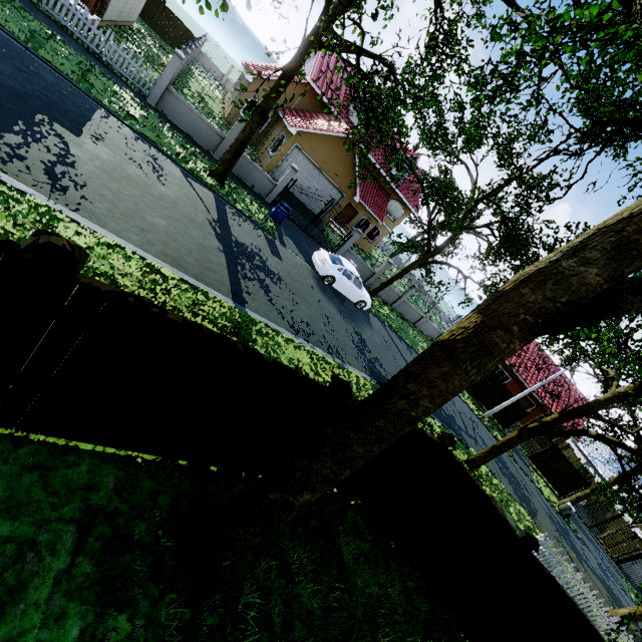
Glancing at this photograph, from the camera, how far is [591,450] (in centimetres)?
3972

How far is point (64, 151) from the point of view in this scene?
25.7 feet

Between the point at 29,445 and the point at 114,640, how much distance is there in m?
2.20

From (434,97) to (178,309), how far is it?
602 inches

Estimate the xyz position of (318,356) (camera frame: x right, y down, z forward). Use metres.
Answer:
(-0.09, 1.21, 10.88)

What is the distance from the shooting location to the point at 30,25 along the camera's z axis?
35.0 feet

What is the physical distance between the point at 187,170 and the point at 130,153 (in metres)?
2.73

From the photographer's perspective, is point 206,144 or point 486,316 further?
point 206,144

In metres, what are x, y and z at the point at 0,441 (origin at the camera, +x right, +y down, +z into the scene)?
(-3.49, 1.32, 3.50)

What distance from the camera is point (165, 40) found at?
26609 millimetres

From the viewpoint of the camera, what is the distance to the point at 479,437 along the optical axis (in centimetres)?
2011

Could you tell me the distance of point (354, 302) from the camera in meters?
18.0

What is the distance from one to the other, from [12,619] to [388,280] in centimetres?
2037

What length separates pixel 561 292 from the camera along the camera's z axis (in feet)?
7.52

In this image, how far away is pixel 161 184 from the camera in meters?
10.4

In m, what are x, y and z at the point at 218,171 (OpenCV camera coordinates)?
(-4.53, -6.60, 14.13)

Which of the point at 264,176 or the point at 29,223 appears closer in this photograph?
the point at 29,223

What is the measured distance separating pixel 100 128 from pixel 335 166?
15.3 metres

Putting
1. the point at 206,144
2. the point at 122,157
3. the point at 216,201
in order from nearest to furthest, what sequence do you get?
the point at 122,157, the point at 216,201, the point at 206,144

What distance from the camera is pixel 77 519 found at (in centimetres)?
353

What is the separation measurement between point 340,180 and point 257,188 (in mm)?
7518

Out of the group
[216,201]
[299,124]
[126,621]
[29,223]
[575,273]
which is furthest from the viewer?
[299,124]

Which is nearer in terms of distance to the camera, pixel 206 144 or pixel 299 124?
pixel 206 144
